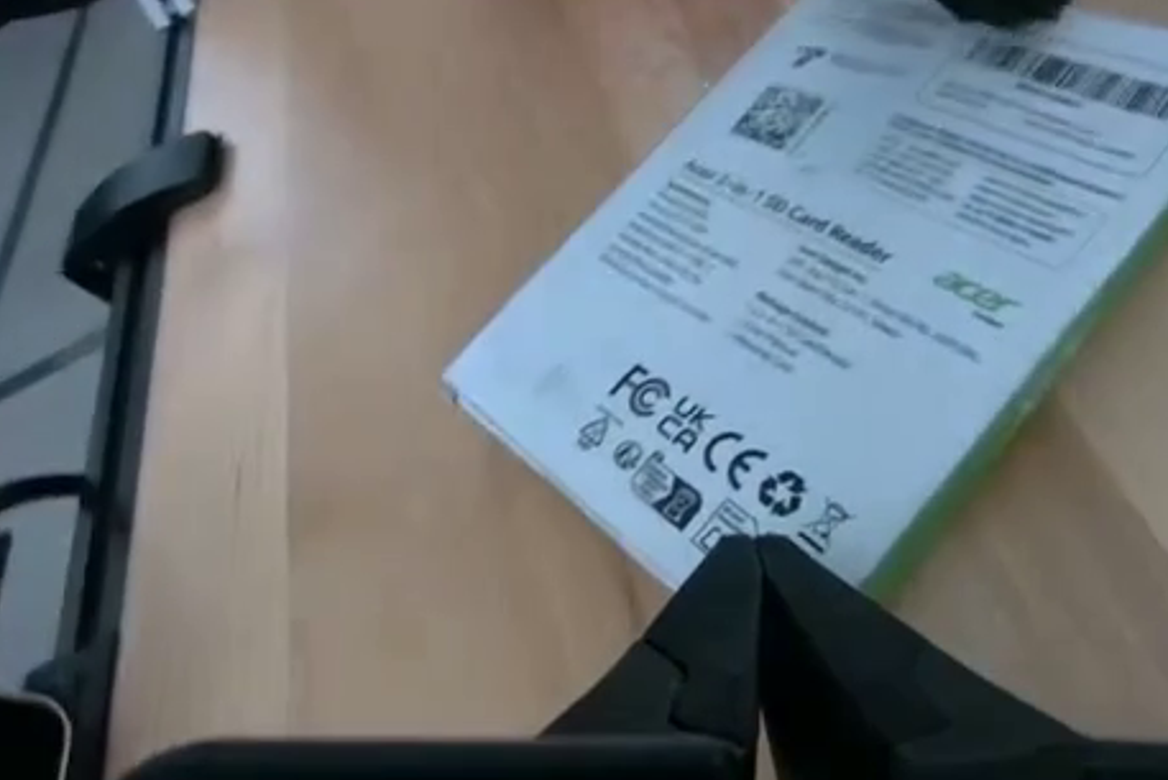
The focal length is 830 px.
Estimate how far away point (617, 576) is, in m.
0.12
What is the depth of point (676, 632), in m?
0.08
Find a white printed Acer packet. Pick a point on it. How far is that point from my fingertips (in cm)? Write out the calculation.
Where the fingertips would meet: at (749, 572), depth ≈ 10.9 cm
White printed Acer packet: at (765, 361), depth ≈ 12.6 cm
Forward = object depth − fingertip depth = 12.6 − 10.9 = 1.7 cm
Right of the fingertips ≈ 0.4 cm
Down from the fingertips ≈ -2.9 cm
Total distance = √(forward² + right² + down²) = √(1.7² + 0.4² + (-2.9)²) = 3.4 cm
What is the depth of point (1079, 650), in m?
0.10
